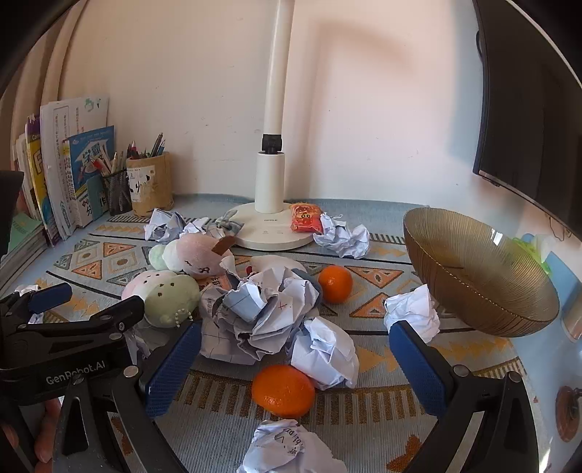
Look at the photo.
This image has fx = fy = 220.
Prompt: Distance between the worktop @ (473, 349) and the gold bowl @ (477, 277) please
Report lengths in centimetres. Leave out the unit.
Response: 17.3

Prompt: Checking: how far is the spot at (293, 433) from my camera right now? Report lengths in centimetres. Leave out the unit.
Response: 8.9

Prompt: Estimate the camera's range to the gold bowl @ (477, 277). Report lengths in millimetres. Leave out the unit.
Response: 284

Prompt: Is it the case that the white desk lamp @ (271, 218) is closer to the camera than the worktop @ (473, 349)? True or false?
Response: false

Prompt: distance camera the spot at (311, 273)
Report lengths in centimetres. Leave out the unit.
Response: 27.1

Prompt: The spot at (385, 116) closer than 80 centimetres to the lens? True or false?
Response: true

